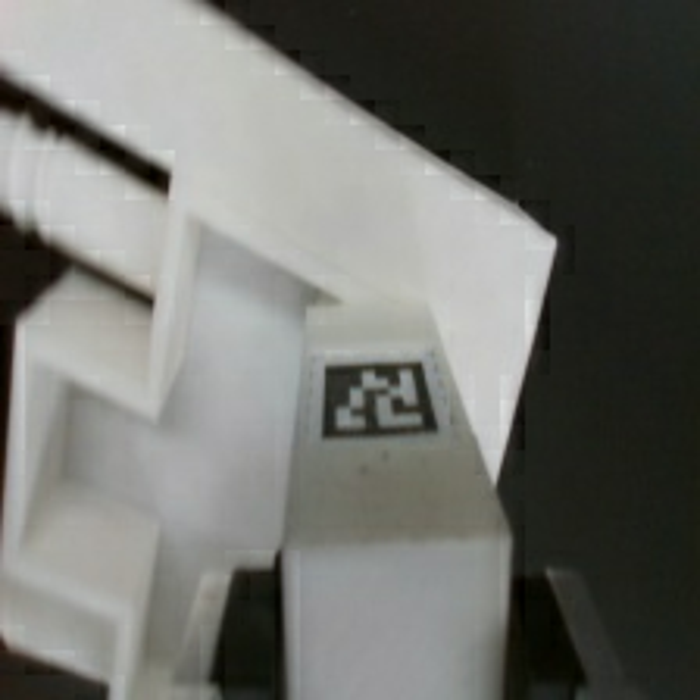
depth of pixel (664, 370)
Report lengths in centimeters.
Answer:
Pixel (664, 370) has a depth from the camera of 16.1 cm.
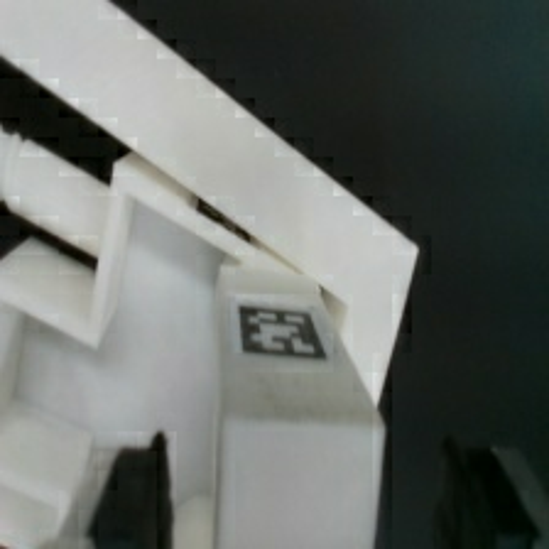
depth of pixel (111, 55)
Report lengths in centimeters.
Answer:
Pixel (111, 55) has a depth from the camera of 11.3 cm.
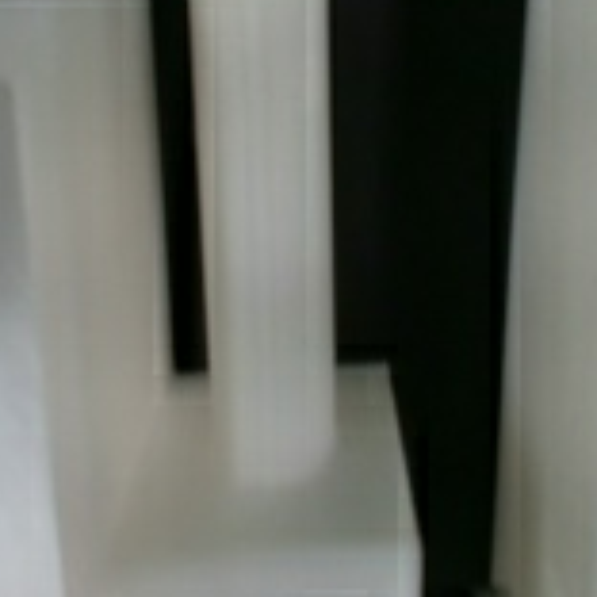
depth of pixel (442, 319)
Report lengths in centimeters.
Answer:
Pixel (442, 319) has a depth from the camera of 8.2 cm.
